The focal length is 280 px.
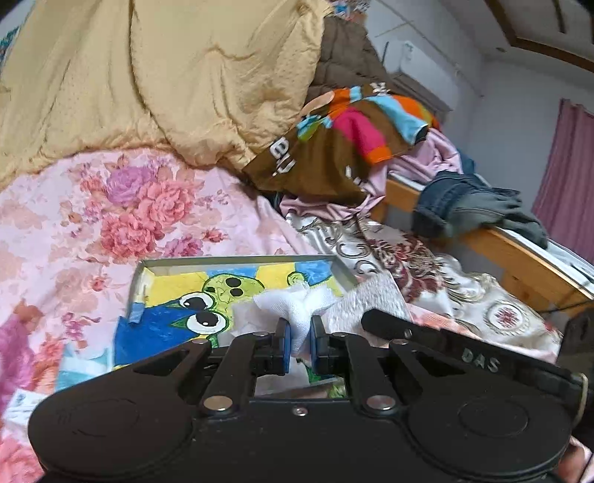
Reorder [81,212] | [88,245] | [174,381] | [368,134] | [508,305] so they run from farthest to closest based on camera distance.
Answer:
[368,134]
[81,212]
[88,245]
[508,305]
[174,381]

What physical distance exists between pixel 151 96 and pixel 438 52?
2.162 meters

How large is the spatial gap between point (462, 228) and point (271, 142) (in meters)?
0.544

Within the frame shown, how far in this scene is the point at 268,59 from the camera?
2.434 ft

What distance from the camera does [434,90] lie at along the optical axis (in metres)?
1.530

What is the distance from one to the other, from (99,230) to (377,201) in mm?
634

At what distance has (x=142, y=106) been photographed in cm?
65.0

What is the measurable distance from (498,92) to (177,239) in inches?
125.08

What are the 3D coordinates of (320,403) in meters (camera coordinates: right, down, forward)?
(0.005, 0.036, 0.061)

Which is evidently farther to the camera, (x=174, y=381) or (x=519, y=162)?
(x=519, y=162)

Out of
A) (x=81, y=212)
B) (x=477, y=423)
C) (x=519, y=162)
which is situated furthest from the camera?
(x=519, y=162)

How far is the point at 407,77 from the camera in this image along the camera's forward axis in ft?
4.520

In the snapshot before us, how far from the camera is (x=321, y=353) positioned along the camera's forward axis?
0.339 ft

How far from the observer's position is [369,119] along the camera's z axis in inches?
24.83

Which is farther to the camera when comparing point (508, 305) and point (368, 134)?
point (368, 134)

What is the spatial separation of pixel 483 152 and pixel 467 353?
3014 millimetres

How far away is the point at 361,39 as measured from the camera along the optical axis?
0.775 meters

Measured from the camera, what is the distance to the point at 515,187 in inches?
81.41

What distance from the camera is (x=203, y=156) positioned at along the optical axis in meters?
0.659

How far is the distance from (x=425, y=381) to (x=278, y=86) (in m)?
0.863

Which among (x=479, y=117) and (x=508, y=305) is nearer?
(x=508, y=305)

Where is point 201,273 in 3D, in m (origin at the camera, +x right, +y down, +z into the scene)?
(-0.168, 0.029, 0.449)

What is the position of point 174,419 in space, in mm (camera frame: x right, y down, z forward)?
(-28, 37, 50)
